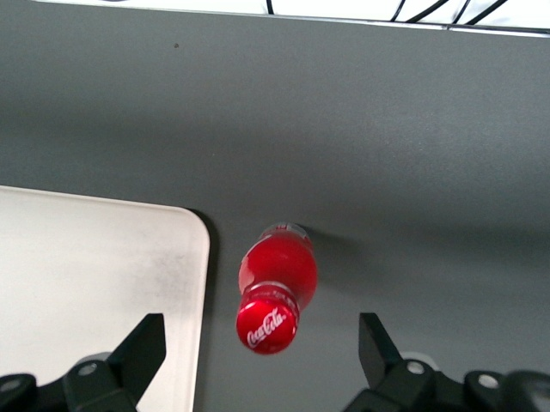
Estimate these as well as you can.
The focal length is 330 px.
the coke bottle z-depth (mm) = 177
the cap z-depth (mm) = 141
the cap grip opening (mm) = 27
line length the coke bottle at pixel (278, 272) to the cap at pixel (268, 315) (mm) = 37
